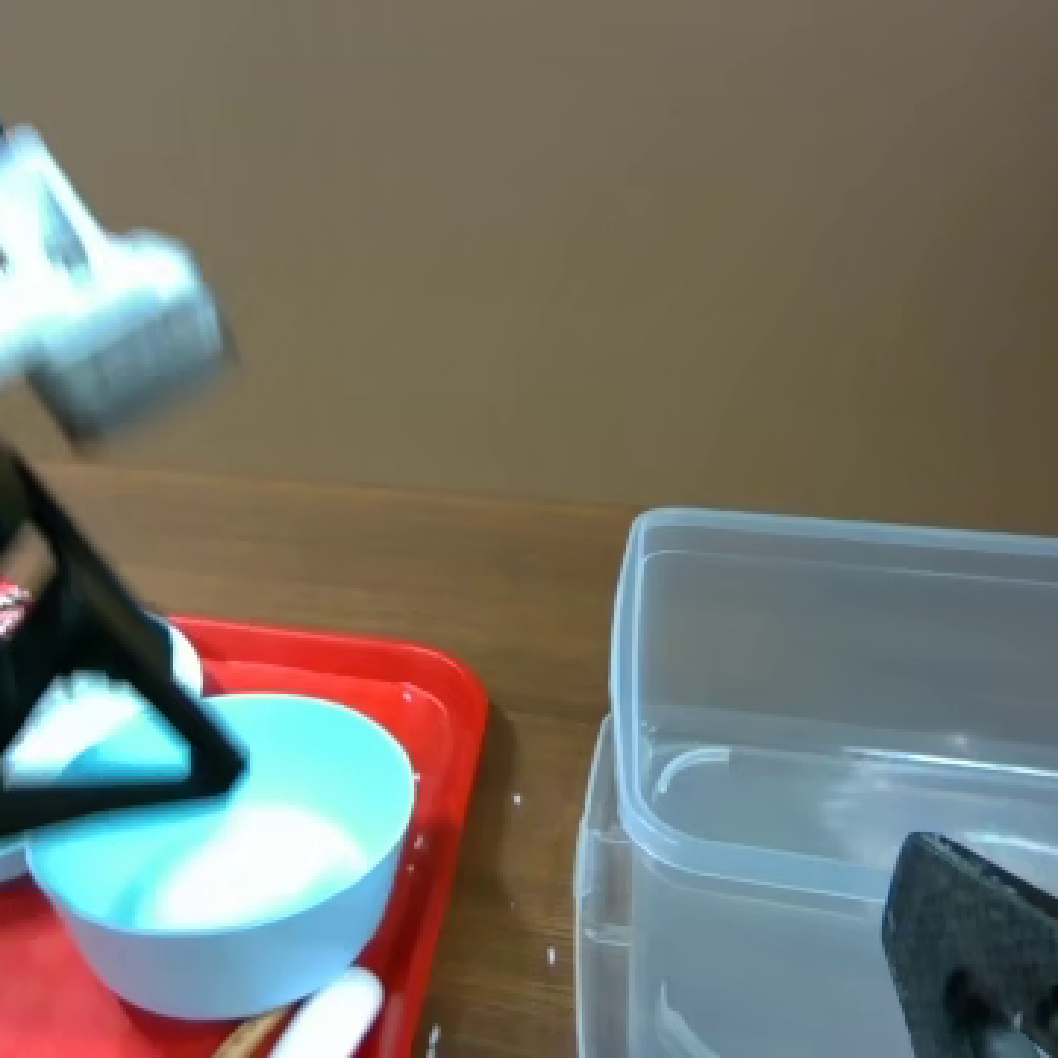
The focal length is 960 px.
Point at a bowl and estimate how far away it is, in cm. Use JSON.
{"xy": [218, 897], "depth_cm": 31.7}
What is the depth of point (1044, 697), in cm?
36.5
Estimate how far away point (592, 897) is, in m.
0.327
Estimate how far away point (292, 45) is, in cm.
54.8
